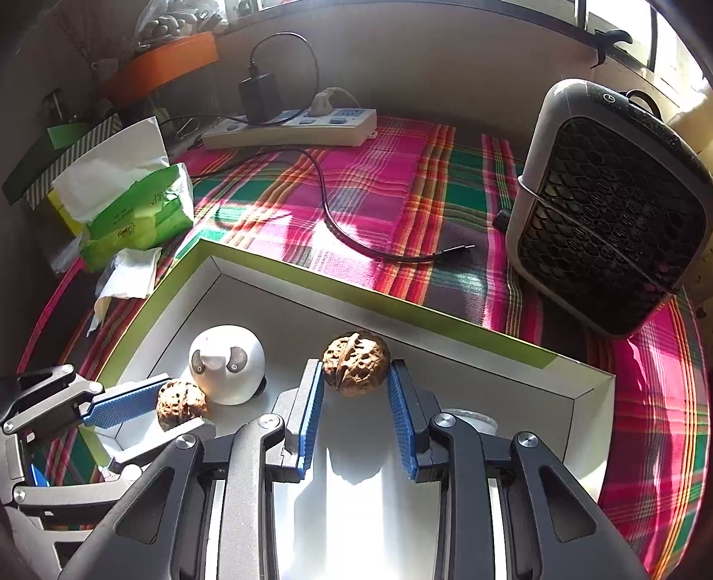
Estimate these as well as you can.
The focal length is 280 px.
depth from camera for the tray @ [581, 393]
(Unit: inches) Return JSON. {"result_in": 3.9}
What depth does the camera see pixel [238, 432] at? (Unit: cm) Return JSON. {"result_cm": 6.9}
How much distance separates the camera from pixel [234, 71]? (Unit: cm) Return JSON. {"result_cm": 38.4}
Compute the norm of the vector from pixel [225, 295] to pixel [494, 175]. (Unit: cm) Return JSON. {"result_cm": 26.4}
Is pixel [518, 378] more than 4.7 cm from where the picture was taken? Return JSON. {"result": true}
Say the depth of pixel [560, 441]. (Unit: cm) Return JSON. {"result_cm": 9.7}
